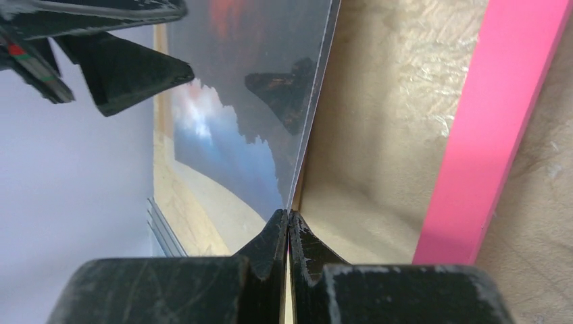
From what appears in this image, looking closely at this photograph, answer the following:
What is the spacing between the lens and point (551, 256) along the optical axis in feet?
0.346

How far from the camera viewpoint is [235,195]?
0.283 m

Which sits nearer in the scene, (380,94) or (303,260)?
(303,260)

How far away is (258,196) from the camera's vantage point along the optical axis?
25.0 centimetres

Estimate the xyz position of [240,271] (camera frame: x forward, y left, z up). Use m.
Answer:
(0.035, 0.006, -0.013)

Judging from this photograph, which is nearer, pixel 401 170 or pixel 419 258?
pixel 419 258

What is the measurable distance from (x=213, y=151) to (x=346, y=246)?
181mm

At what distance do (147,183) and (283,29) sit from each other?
0.440 metres

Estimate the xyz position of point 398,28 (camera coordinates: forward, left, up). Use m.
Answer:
(0.137, -0.050, 0.065)

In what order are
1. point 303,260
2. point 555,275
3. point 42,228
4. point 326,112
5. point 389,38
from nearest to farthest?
1. point 303,260
2. point 555,275
3. point 389,38
4. point 326,112
5. point 42,228

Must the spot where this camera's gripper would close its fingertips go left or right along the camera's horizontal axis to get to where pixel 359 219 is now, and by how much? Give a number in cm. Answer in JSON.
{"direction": "right", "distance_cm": 4.1}

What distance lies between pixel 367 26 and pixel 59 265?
60.7 centimetres

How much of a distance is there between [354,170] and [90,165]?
453mm

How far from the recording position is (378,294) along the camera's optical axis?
1.26 inches

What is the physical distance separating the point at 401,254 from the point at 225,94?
0.651ft

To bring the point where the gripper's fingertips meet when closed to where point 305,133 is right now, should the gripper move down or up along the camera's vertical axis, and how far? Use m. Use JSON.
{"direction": "up", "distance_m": 0.048}

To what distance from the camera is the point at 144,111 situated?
46.5 centimetres

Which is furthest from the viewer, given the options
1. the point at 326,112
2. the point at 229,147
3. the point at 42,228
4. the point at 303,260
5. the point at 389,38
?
the point at 42,228

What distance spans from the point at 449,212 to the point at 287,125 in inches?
4.82

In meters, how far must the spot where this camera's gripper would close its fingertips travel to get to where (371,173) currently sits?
0.052

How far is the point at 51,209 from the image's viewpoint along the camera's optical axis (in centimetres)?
45.0

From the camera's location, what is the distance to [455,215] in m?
0.112

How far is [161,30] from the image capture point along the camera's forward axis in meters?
0.367

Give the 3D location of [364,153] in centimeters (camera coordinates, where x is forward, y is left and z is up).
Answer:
(16.3, -4.0, 0.7)

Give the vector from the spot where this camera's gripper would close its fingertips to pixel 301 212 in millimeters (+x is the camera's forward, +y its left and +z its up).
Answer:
(63, -9, -7)

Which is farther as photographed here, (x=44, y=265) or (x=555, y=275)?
(x=44, y=265)

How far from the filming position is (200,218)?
36.4 centimetres
